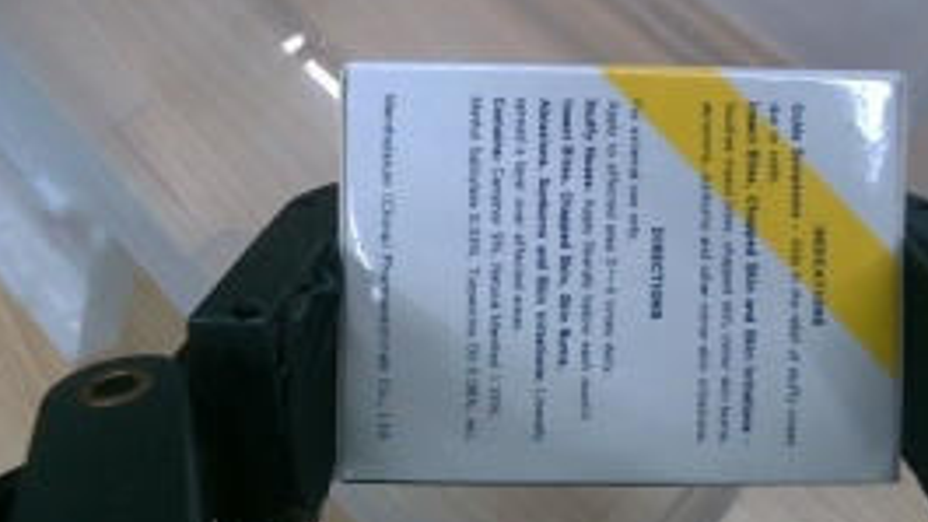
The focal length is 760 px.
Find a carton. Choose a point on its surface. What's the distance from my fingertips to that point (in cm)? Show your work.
Where the fingertips would meet: pixel (598, 226), depth ≈ 11.2 cm
Carton: pixel (621, 197), depth ≈ 8.2 cm
Ahead = object depth - fingertip depth = 8.2 - 11.2 = -3.0 cm
Right of the fingertips ≈ 0.0 cm
Down from the fingertips ≈ -0.5 cm
Total distance = √(ahead² + right² + down²) = √((-3.0)² + 0.0² + (-0.5)²) = 3.0 cm
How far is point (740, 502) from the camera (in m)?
0.219
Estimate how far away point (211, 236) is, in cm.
25.3
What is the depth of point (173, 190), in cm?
26.0
